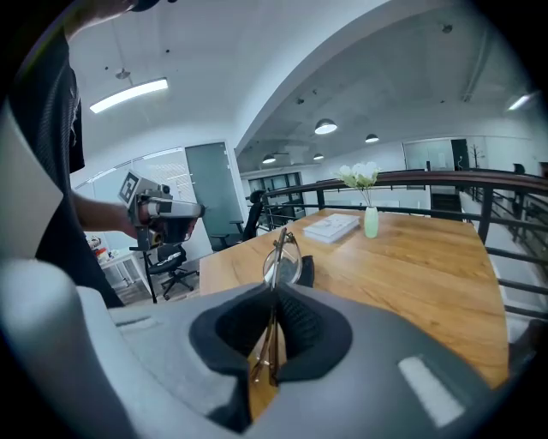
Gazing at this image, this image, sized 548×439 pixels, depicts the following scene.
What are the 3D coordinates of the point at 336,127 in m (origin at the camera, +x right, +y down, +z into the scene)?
(1.404, -2.105, 2.456)

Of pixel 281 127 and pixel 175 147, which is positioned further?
pixel 281 127

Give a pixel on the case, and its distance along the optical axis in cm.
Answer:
[306,269], 34.1 cm

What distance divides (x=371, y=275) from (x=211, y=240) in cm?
289.8

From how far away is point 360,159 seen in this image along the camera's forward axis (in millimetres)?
4862

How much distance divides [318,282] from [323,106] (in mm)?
4839

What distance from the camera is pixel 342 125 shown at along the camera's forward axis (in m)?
4.312

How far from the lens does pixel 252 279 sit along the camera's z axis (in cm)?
40.4

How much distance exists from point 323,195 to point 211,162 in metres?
2.517

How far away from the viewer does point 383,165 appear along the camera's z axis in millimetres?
4097

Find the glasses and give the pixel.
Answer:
(281, 261)

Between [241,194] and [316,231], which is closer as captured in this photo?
[316,231]

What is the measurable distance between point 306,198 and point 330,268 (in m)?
7.248

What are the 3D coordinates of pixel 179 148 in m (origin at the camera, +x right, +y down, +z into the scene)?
(-2.022, -1.474, 2.163)

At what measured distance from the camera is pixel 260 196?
64.66 inches

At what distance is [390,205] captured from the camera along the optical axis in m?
4.052

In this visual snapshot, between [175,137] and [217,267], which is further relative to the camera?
[175,137]

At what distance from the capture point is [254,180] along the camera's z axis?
230.75 inches

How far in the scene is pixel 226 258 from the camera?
592 mm
